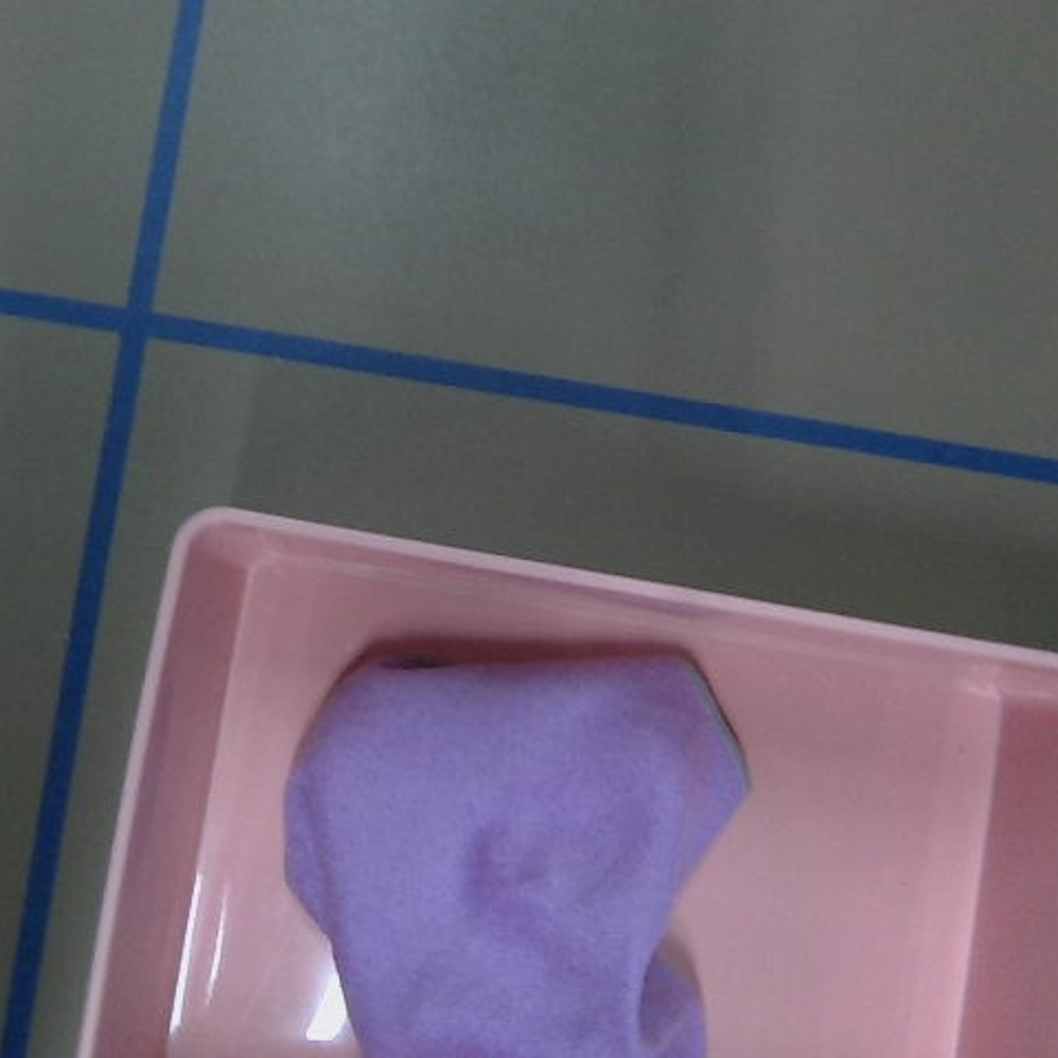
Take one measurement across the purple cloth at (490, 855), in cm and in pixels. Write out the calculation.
True span: about 15.3 cm
Endpoints: (285, 855), (704, 855)
Span in pixels = 704 - 285 = 419 px
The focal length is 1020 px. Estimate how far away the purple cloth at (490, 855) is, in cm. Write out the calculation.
Depth = focal length * true span / span in pixels = 1020 * 15.3 / 419 = 37.2 cm
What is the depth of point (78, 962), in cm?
38.8
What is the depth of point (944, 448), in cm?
40.7
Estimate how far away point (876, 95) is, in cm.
41.4
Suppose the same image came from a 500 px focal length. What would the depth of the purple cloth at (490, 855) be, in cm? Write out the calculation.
Depth = focal length * true span / span in pixels = 500 * 15.3 / 419 = 18.3 cm
